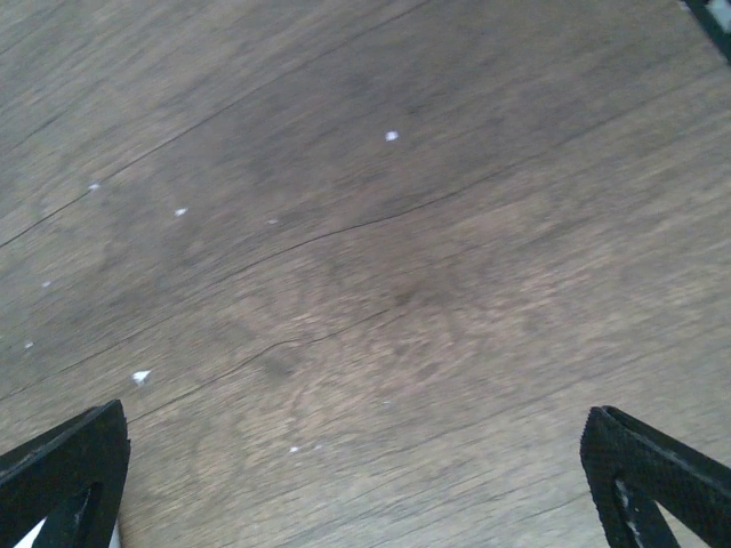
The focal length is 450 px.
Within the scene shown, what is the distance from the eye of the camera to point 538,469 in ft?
0.634

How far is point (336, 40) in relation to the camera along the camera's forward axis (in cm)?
22.9

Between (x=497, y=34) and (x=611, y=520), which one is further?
(x=497, y=34)

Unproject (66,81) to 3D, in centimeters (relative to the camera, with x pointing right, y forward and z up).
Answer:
(-16.8, 25.0, 10.9)

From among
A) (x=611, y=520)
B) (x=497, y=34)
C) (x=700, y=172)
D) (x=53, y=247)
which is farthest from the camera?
(x=53, y=247)

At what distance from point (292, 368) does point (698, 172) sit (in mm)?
206

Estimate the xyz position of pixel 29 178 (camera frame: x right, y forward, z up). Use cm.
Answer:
(-18.7, 24.7, 5.3)

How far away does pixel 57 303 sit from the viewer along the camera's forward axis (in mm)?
235

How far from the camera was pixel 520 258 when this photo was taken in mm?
204

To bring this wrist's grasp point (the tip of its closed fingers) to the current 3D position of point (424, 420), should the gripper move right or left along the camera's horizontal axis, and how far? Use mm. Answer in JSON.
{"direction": "right", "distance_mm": 26}

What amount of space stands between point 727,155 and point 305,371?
215mm

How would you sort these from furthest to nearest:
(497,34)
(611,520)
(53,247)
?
(53,247) > (497,34) > (611,520)

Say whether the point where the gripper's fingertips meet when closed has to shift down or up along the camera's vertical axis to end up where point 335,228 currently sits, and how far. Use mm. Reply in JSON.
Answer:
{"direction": "up", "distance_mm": 56}

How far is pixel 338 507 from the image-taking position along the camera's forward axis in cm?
20.3

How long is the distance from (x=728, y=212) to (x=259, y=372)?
22.4 cm

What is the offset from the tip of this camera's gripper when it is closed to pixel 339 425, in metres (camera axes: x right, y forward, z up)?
(-0.013, 0.112, -0.036)

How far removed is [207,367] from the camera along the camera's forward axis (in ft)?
0.721

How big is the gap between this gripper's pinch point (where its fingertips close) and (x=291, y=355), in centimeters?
12.4

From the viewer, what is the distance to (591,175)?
0.204 meters

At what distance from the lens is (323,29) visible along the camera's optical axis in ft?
0.759

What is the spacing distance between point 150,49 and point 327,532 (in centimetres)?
26.7

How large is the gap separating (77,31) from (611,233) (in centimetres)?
30.7

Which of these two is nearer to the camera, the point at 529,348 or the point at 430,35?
the point at 529,348

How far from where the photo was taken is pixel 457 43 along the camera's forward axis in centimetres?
22.0

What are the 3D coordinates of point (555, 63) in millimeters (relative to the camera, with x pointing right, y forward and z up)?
(92, 212, 101)

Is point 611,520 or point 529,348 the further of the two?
point 529,348

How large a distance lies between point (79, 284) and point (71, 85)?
115 mm
